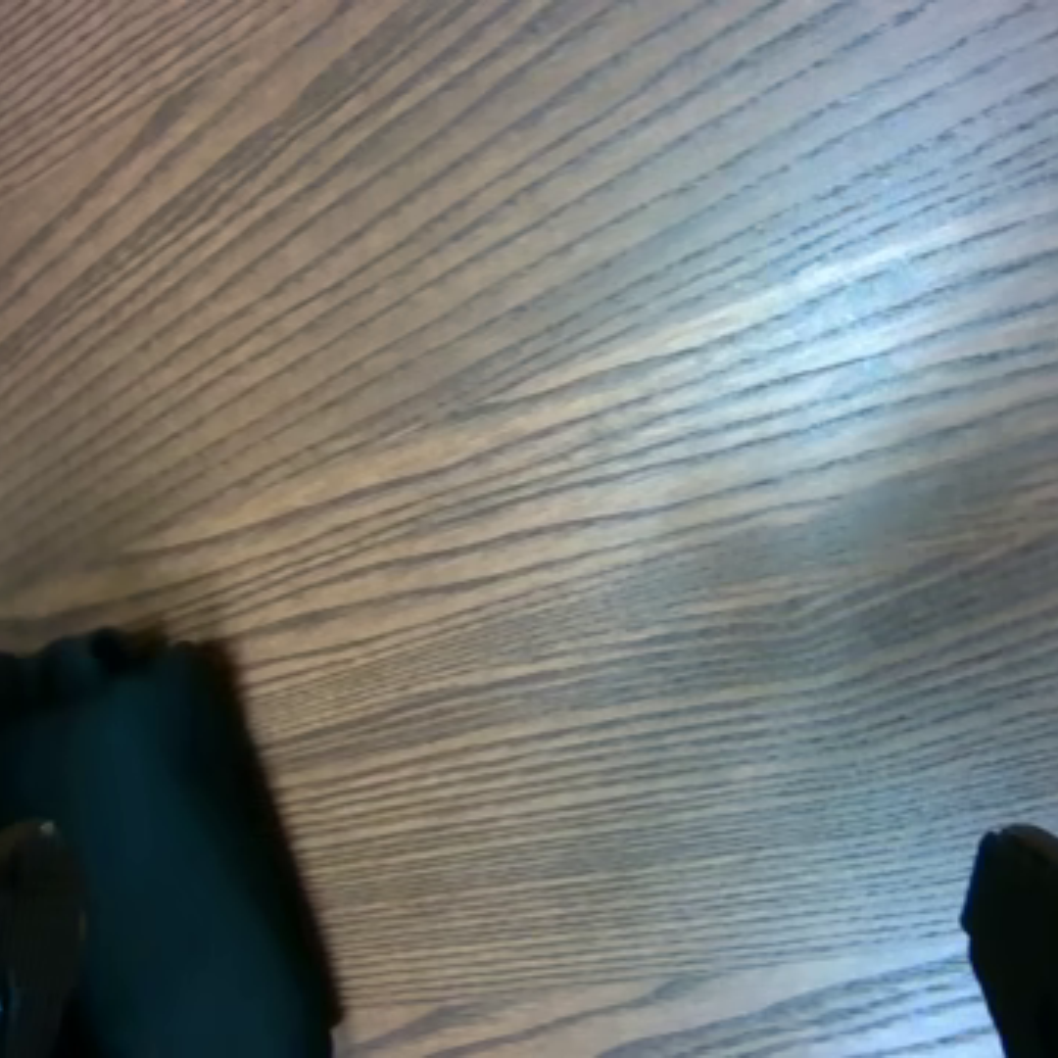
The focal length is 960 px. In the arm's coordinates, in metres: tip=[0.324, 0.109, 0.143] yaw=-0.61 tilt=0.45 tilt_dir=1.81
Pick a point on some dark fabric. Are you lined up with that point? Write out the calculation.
Dark fabric: at (98, 736)
Where the gripper would land: (738, 589)
Offset right in the picture ≈ -0.168 m
Offset up in the picture ≈ -0.046 m
Picture right, in the arm's axes = (cos(yaw), sin(yaw)) = (cos(-0.61), sin(-0.61)) = (0.820, -0.573)
Picture up, in the arm's axes = (-sin(yaw), cos(yaw)) = (0.573, 0.820)
Move = offset right * picture right + offset up * picture up = -0.168 * (0.820, -0.573) + (-0.046) * (0.573, 0.820) = (-0.164, 0.059) m
New position = tip + move = (0.324, 0.109) + (-0.164, 0.059) = (0.160, 0.168) m
Distance to move = sqrt((-0.164)^2 + 0.059^2) = 0.174 m
Lined up (within 0.02 m)? 0.174 >= 0.02, so no
